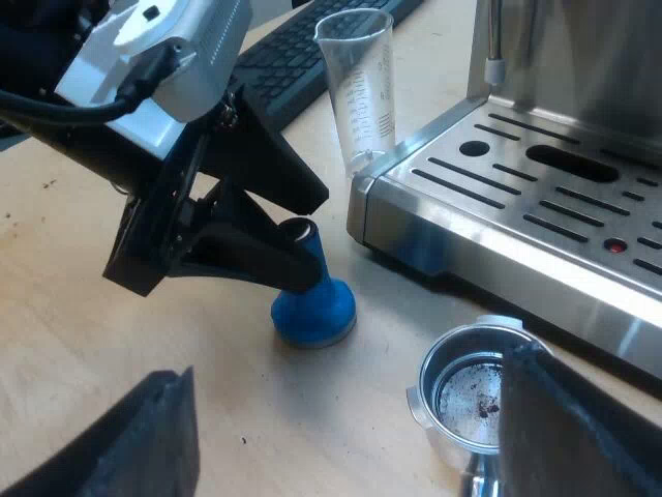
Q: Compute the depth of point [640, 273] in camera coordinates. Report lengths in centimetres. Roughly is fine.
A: 30 cm.
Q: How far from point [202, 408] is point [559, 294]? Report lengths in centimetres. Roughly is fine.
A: 20 cm.
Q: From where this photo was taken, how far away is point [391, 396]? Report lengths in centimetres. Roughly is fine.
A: 34 cm.
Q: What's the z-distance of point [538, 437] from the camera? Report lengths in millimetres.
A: 101 mm.
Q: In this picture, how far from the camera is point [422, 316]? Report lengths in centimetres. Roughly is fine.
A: 38 cm.
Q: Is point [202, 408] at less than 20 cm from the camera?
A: No.
